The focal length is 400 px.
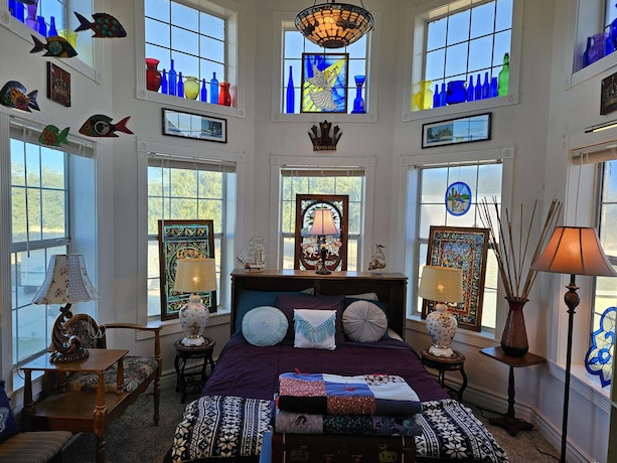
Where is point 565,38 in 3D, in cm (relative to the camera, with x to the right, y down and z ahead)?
(199, -149, 315)

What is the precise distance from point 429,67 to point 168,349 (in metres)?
3.93

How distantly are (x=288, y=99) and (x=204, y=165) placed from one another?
3.97 feet

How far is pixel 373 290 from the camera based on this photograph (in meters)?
4.09

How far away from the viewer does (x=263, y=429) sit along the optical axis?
2105 mm

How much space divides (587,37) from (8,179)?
13.4ft

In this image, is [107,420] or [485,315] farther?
[485,315]

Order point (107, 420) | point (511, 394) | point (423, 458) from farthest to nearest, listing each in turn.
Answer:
point (511, 394)
point (107, 420)
point (423, 458)

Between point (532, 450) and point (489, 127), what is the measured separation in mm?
2663

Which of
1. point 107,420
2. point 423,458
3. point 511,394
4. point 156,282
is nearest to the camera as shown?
point 423,458

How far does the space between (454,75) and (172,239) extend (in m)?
3.28

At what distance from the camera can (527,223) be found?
3.47 m

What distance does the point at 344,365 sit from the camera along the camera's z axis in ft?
9.84

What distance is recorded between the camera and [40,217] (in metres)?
2.90

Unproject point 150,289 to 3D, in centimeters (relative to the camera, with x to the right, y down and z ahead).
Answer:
(-156, 57, 395)

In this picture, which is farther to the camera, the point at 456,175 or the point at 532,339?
the point at 456,175

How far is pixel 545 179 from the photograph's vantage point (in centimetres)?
336

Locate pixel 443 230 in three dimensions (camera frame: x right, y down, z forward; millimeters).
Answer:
(1380, -6, 4141)

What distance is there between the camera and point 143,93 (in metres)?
3.69

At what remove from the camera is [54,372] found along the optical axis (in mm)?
2793

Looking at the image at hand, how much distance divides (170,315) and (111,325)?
78 cm

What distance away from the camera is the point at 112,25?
8.65 ft

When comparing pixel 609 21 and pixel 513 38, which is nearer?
pixel 609 21
